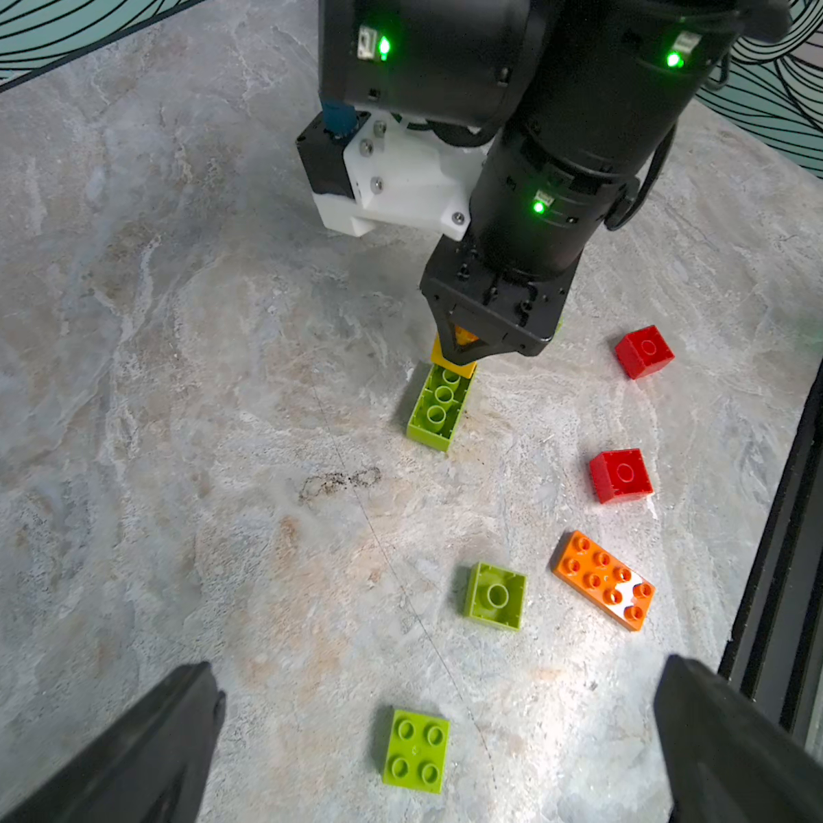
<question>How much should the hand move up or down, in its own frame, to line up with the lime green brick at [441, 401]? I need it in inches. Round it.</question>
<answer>2 inches down</answer>
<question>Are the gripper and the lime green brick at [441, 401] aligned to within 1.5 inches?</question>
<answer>no</answer>
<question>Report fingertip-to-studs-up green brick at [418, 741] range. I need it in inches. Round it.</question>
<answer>roughly 8 inches</answer>
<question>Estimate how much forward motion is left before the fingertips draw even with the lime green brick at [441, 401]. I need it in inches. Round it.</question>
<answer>roughly 10 inches</answer>
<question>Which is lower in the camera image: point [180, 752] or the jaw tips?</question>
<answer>point [180, 752]</answer>
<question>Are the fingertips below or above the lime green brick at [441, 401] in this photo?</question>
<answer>below</answer>
